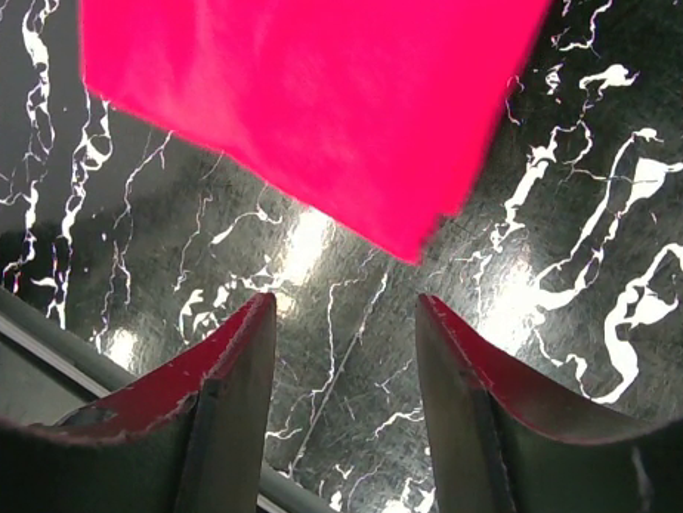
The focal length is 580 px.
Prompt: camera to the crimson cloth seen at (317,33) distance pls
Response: ~279 millimetres

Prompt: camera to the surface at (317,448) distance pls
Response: ~357 millimetres

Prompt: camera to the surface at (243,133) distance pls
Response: ~312 millimetres

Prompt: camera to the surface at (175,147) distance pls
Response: ~345 millimetres

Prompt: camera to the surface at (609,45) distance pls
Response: ~251 millimetres

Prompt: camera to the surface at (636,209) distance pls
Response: ~262 millimetres

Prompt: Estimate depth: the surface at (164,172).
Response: ~352 millimetres

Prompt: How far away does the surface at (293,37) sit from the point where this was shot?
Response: ~283 millimetres

